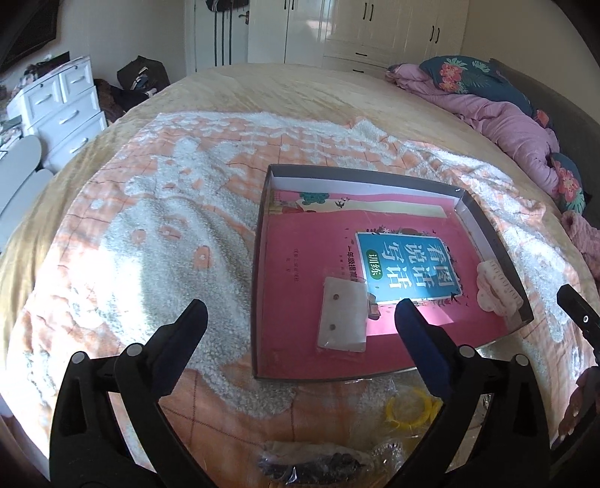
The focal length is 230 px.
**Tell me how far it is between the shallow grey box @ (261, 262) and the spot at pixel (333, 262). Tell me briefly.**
The distance from the shallow grey box @ (261, 262) to the spot at pixel (333, 262) is 0.071 metres.

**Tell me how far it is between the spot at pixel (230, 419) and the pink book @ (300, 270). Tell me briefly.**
The distance from the spot at pixel (230, 419) to the pink book @ (300, 270) is 0.146 metres.

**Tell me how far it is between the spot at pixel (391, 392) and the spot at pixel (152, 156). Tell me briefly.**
The distance from the spot at pixel (391, 392) to the spot at pixel (152, 156) is 0.461 metres.

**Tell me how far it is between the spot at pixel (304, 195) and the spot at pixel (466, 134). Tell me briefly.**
The distance from the spot at pixel (304, 195) to the spot at pixel (466, 134) is 0.894 metres.

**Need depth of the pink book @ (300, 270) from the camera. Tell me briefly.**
The pink book @ (300, 270) lies at roughly 0.216 metres from the camera.

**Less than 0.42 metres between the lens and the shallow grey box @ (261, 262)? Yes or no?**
Yes.

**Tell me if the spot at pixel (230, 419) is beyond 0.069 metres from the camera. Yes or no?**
Yes.

